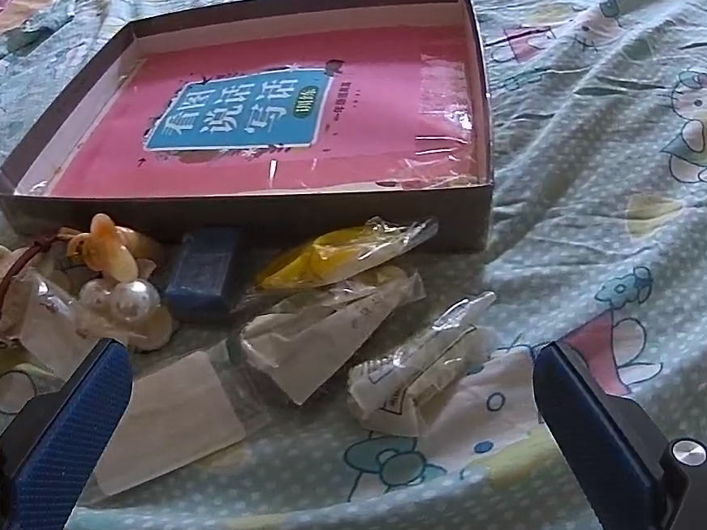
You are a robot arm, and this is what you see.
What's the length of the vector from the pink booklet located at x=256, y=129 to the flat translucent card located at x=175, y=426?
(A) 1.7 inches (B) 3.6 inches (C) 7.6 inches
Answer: C
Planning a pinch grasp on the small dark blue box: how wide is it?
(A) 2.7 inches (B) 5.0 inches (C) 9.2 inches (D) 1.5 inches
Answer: D
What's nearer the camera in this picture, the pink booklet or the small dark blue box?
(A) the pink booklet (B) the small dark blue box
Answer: B
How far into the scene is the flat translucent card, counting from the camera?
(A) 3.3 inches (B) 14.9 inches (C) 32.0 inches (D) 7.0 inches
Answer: D
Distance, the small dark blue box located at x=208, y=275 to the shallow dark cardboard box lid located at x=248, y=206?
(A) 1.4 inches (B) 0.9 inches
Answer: A
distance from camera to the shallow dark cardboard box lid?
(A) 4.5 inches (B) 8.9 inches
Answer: B
